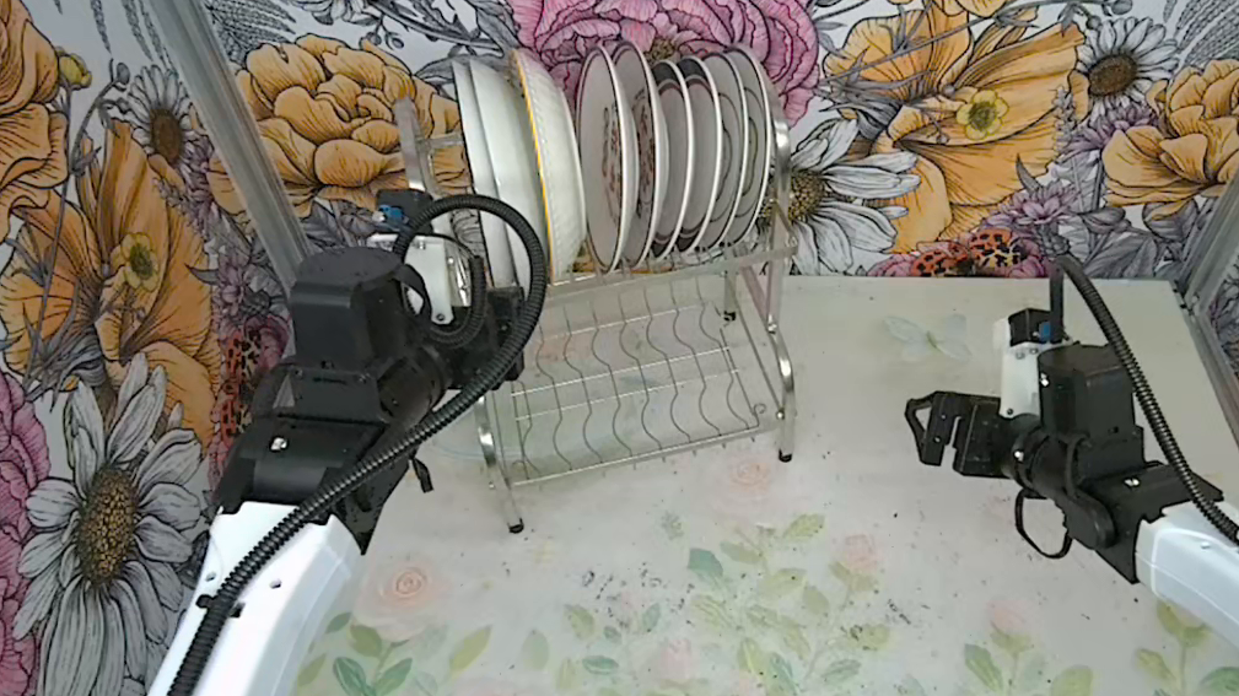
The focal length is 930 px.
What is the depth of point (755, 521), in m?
1.02
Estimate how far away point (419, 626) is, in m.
0.94
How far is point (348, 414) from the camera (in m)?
0.55
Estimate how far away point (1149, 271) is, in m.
1.29
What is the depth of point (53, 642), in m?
0.80
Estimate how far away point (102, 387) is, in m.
0.86
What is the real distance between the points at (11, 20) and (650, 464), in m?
0.67
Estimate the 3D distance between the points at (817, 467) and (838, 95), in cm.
42.5
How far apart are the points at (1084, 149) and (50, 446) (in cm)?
111.5
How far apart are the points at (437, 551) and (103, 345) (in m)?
0.37
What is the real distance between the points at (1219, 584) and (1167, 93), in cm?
70.7
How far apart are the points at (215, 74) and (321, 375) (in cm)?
64.5
